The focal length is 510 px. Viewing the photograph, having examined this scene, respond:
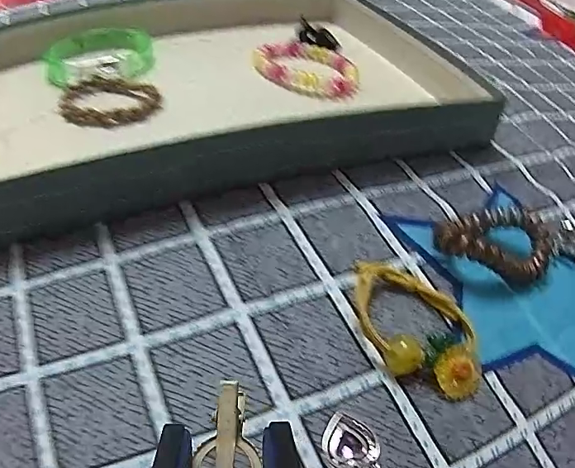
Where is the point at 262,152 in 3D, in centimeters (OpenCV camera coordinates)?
(-1.1, -3.7, 22.8)

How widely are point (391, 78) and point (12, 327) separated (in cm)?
29.0

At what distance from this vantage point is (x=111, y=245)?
204 mm

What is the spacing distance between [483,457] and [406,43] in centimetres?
29.0

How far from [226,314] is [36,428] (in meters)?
0.079

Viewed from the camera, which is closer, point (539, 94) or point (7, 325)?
point (7, 325)

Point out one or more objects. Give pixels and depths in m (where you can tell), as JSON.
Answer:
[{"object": "silver heart clip", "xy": [351, 462], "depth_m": 0.147}, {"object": "green tray", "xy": [223, 173], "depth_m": 0.226}, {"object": "pink-yellow bracelet", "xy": [306, 69]}, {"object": "brown beaded bracelet", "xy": [111, 104]}, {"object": "green bangle", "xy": [99, 54]}]

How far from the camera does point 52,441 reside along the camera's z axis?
0.458 ft

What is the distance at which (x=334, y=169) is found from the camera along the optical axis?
0.842 feet

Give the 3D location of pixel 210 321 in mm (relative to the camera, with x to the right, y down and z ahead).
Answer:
(-28, 31, 181)

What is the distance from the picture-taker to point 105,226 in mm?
212

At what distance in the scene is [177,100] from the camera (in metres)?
0.289

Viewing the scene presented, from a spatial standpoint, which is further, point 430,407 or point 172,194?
point 172,194

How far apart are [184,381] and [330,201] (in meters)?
0.114

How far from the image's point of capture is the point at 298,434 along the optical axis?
6.02 inches

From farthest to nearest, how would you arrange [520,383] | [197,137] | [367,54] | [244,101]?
[367,54] → [244,101] → [197,137] → [520,383]

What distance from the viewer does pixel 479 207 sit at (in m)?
0.249

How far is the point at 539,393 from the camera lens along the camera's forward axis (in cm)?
17.4
